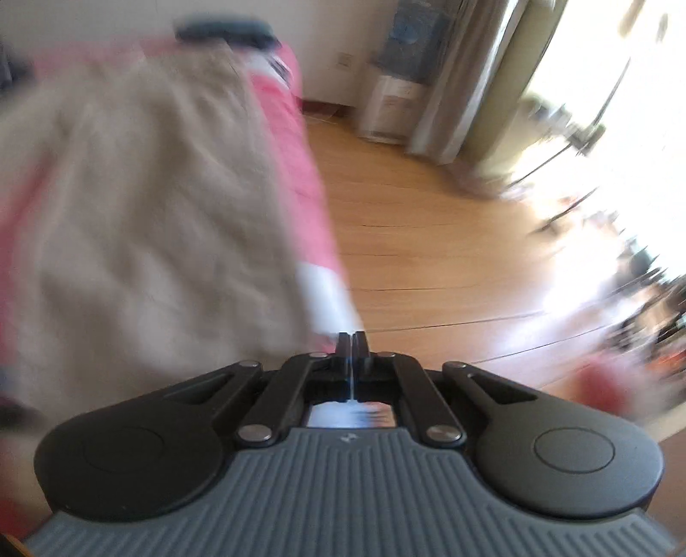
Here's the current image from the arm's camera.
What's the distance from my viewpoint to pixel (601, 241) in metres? 1.77
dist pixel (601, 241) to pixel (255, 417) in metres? 2.50
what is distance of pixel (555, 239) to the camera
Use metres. 1.51
